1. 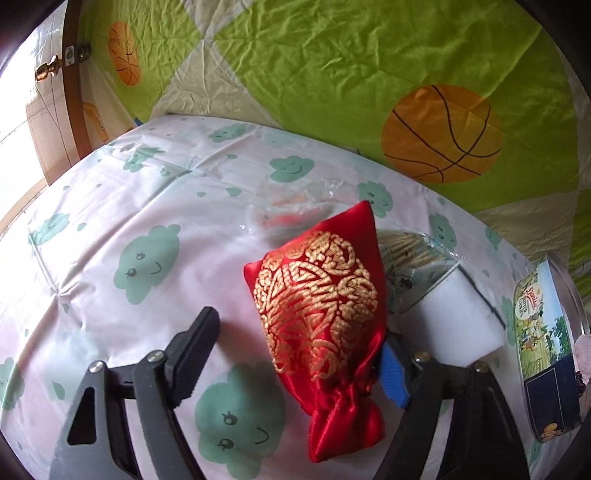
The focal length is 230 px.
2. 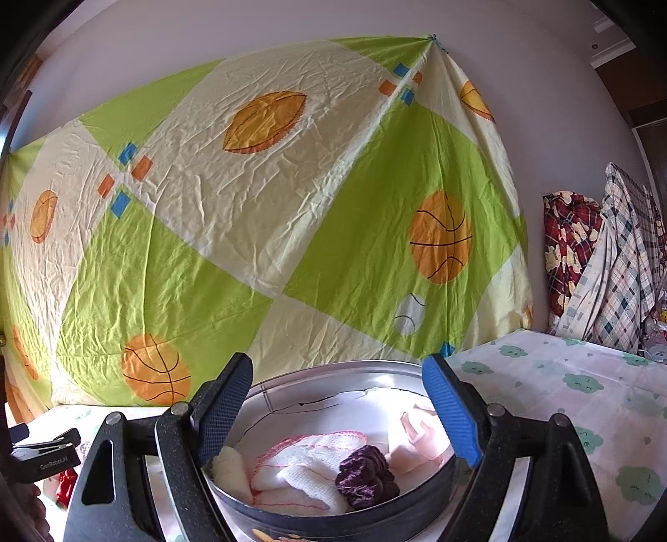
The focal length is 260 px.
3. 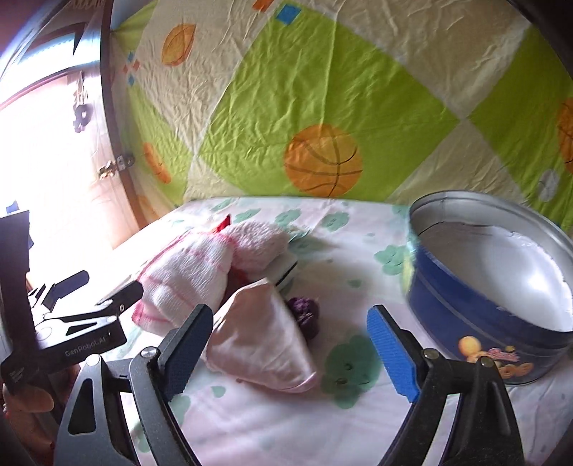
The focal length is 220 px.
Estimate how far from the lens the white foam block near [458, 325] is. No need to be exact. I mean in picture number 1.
9 centimeters from the camera.
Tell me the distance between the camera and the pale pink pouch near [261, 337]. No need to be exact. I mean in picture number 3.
The pale pink pouch near [261, 337] sits about 15 centimeters away.
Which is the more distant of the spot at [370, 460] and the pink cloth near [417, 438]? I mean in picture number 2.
Farther: the pink cloth near [417, 438]
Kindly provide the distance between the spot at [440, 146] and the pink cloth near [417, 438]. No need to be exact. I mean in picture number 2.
48 centimeters
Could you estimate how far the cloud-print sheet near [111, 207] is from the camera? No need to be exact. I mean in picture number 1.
The cloud-print sheet near [111, 207] sits about 16 centimeters away.
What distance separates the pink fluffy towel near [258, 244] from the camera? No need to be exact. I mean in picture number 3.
Roughly 22 centimeters.
